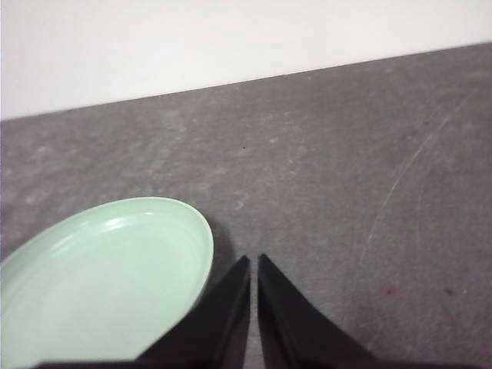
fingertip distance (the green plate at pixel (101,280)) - 22 cm
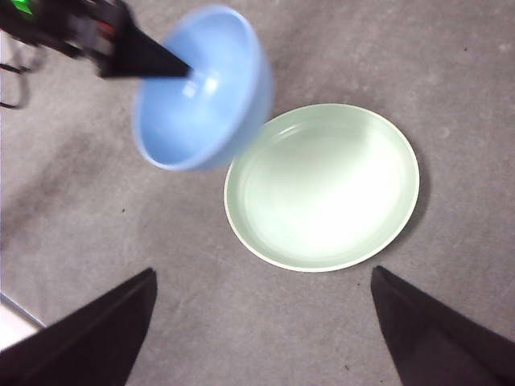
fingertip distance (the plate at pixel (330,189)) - 28 cm
